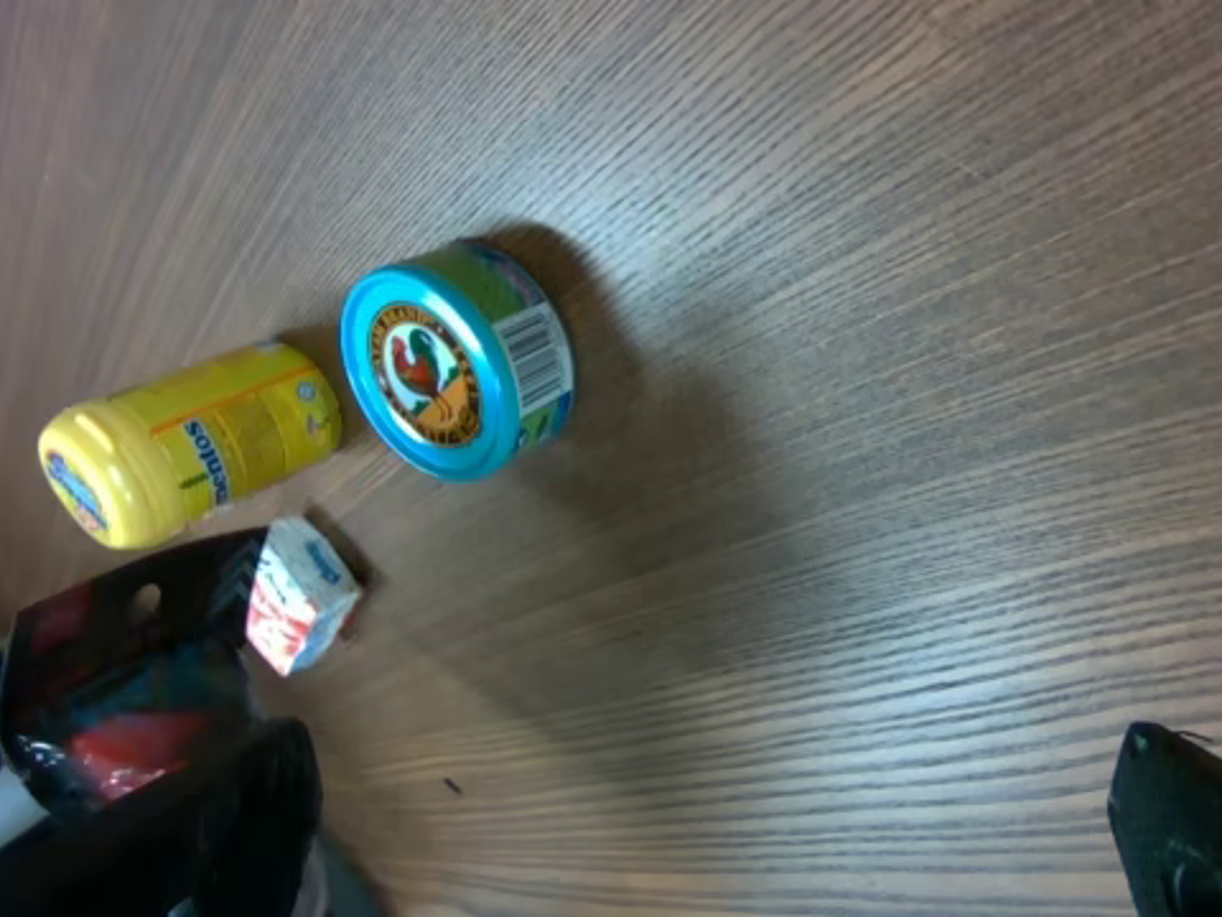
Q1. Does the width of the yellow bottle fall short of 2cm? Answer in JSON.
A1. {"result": false}

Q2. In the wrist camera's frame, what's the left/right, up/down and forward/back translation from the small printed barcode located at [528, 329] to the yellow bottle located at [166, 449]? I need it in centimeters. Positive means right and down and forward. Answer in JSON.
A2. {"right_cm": -13.5, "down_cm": 3.6, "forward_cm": 3.6}

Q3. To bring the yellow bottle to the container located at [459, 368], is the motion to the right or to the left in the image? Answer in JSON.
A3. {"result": "right"}

